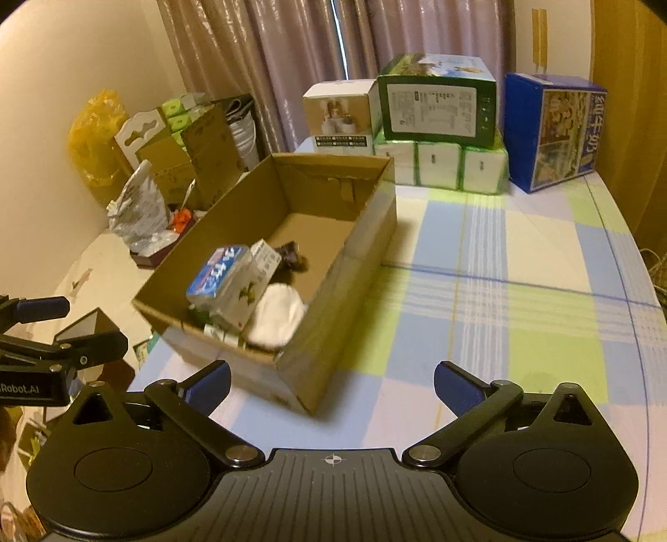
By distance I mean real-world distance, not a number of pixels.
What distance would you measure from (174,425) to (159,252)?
1.11 metres

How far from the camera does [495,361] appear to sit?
13.03 inches

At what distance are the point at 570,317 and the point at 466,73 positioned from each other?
1.382ft

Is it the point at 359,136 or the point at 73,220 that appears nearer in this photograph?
the point at 359,136

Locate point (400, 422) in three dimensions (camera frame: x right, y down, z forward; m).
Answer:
(0.073, 0.143, 0.309)

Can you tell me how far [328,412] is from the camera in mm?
330

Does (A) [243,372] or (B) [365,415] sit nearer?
(A) [243,372]

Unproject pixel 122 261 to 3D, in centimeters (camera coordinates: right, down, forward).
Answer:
(-89.7, -11.7, 111.7)

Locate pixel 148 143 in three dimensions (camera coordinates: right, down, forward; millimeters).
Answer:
(-807, -638, 1087)

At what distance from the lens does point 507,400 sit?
7.4 cm

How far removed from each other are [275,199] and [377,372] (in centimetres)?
34.9

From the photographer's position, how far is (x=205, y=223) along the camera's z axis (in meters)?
0.40

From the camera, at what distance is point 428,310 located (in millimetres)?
398

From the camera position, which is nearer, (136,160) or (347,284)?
(347,284)

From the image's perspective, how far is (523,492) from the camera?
40 millimetres

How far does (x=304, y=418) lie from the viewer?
32.9cm

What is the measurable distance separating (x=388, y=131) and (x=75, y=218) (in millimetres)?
1591

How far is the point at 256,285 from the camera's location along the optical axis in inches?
15.41

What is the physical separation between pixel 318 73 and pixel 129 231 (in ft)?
3.86

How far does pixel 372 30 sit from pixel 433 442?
63.49 inches

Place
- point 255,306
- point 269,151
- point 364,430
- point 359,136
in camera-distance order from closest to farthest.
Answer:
point 364,430 < point 255,306 < point 359,136 < point 269,151

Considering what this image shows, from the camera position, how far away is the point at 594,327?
12.56 inches

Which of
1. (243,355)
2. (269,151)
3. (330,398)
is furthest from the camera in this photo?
(269,151)
